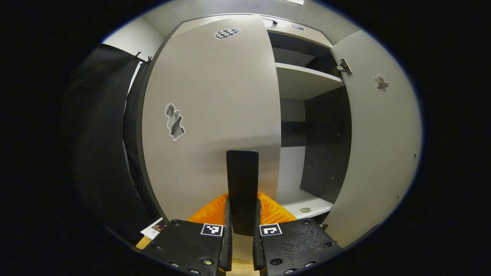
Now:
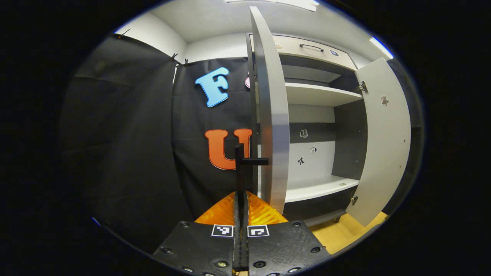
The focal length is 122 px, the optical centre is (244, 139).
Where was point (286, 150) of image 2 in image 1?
moved
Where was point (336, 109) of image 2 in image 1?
[307, 104]
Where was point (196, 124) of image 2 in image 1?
hidden
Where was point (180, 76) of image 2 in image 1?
[140, 74]
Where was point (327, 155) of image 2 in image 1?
[294, 165]
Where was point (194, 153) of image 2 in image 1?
hidden
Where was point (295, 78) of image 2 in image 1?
hidden
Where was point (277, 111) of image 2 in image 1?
moved
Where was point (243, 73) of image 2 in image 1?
hidden
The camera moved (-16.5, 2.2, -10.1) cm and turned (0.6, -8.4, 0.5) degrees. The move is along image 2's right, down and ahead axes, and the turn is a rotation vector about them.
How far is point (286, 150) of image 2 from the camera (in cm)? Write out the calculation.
Match in image 1: it moved, so can't triangulate
Depth by eye ~ 9.0 cm
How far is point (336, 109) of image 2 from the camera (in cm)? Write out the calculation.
Match in image 1: (307, 104)
Lens distortion: too large to triangulate
Depth by eye ~ 47.1 cm
